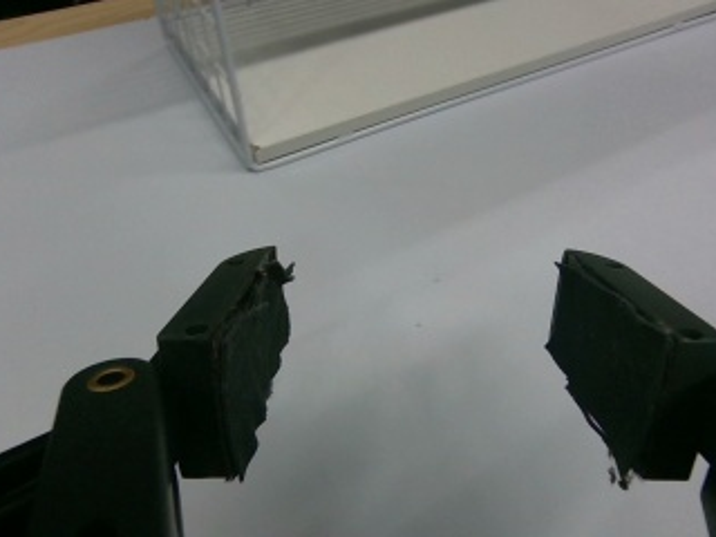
How much more distant than the surface at [253, 285] is the surface at [688, 495], in centimetres? Tell me briefly. Measured from the camera, the surface at [688, 495] sits behind the surface at [253, 285] by 6.9 cm.
How much more distant than the surface at [316, 410] is the surface at [198, 204], in centimetres? Tell me briefly. Measured from the camera, the surface at [198, 204] sits behind the surface at [316, 410] by 6.6 cm.
How much more distant than the surface at [564, 392] is the surface at [101, 110], in centimetres? Tell me briefly. Measured from the camera, the surface at [101, 110] sits behind the surface at [564, 392] by 11.1 cm.
Is it more than 7.8 cm from the camera to the surface at [381, 374]? Yes
If I drew a straight line from the surface at [381, 374] to the surface at [688, 495], how long would it be, in centimetres? Tell me briefly. Between the surface at [381, 374] and the surface at [688, 495], the distance is 11.2 cm.
Report the point-to-point distance between the surface at [564, 392] and the surface at [253, 285]. Answer in centimetres. Tell me briefly. The surface at [564, 392] and the surface at [253, 285] sit about 14.2 cm from each other.
